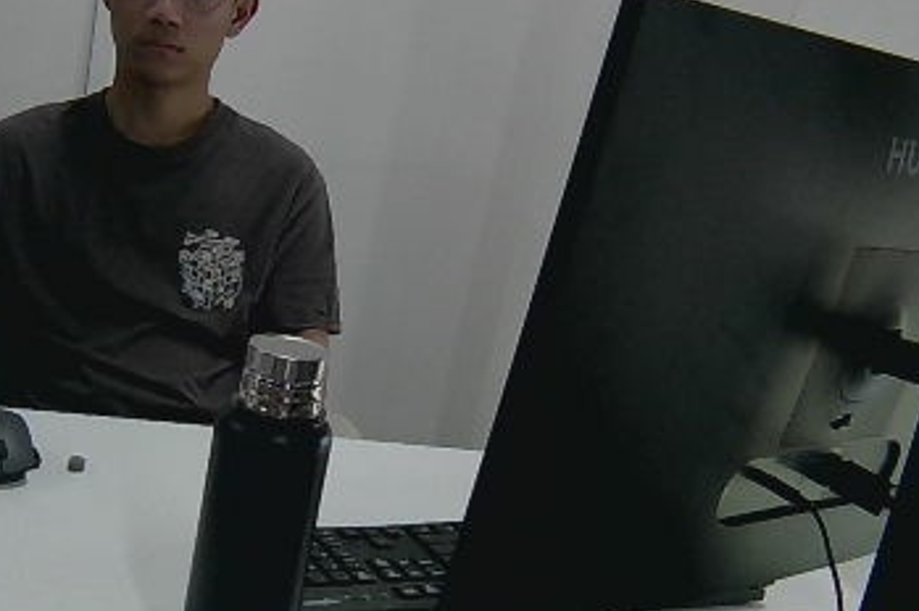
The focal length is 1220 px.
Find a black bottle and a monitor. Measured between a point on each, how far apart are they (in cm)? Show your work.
Black bottle: pixel (272, 441), depth ≈ 69.6 cm
Monitor: pixel (786, 204), depth ≈ 59.8 cm
Offset across the image ≈ 28.5 cm
Depth offset = 69.6 - 59.8 = 9.8 cm
Distance = sqrt(offset across the image^2 + depth offset^2) = sqrt(28.5^2 + 9.8^2) = 30.1 cm
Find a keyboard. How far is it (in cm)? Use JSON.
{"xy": [372, 575], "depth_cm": 91.6}
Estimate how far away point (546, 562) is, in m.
0.611
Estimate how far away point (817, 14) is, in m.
1.802
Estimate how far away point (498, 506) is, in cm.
57.4
